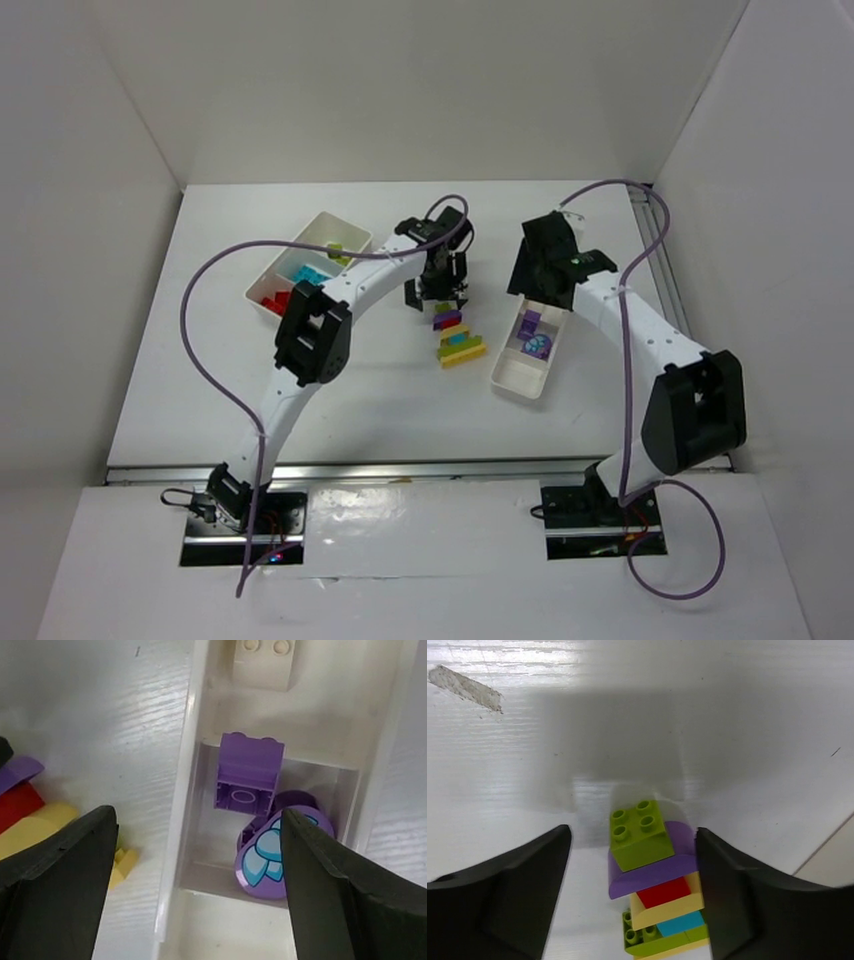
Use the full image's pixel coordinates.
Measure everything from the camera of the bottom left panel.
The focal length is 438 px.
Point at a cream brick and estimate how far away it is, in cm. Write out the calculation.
Position in the image: (267, 643)
Opposite edges: (239, 641), (293, 647)
Size in the image = √((293 - 239)² + (647 - 641)²) = 54 px
Actual size ≈ 3.0 cm
Distance from the camera = focal length × actual size / size in the image = 438 × 3.0 / 54 = 24.3 cm
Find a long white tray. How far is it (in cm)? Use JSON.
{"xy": [398, 665], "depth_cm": 19.5}
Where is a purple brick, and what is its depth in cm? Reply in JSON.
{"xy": [247, 781], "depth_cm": 22.1}
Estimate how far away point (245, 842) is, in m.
0.255
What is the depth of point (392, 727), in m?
0.201
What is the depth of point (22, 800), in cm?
27.5
